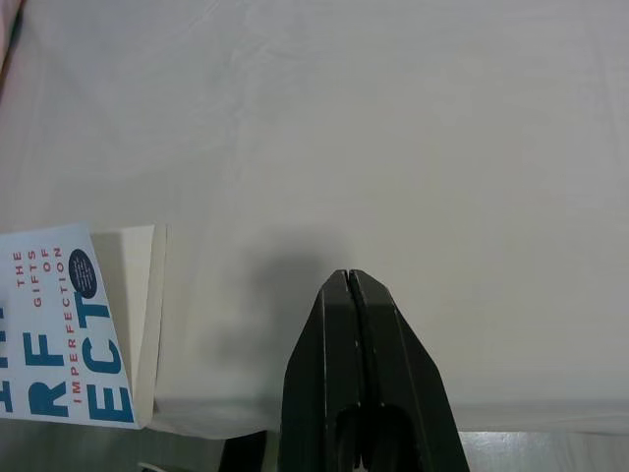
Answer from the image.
The distance separating the point at (584, 29) and the book at (59, 333) is roughly 17.0 inches.
Between the point at (352, 232) and the point at (119, 392), the distance is 7.5 inches.
The depth of the book at (59, 333) is 11.3 inches.
